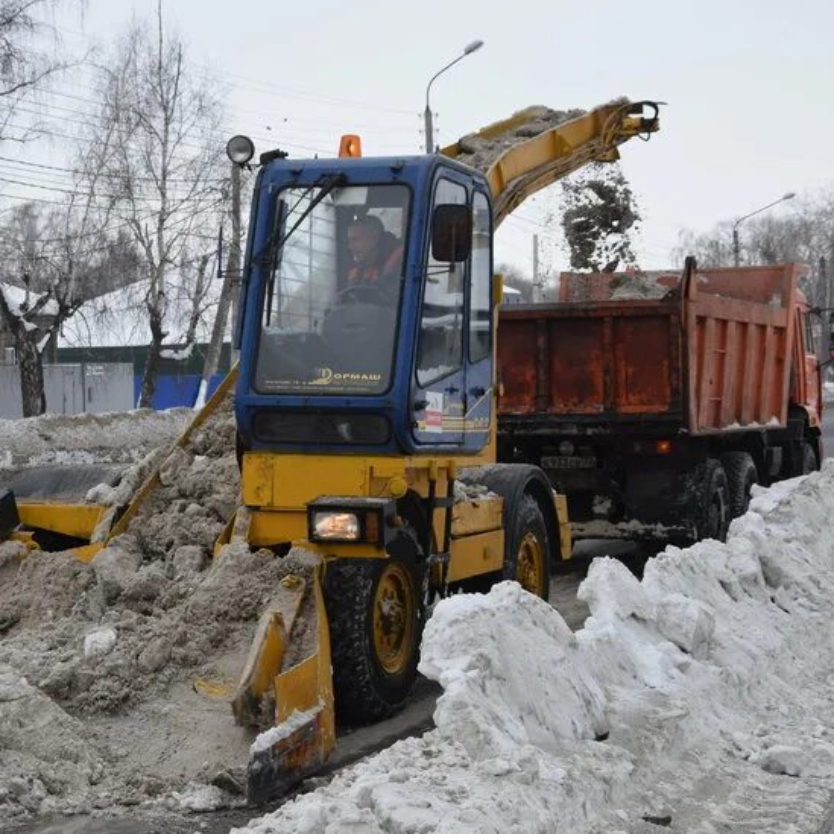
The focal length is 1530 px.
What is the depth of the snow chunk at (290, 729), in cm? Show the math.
Endpoints: (251, 745), (321, 709)
True span ~ 32.9 cm
Apparent span = sqrt((321 - 251)**2 + (745 - 709)**2) = 79 px
Distance from the camera = focal length * true span / apparent span = 1530 * 32.9 / 79 = 637.2 cm
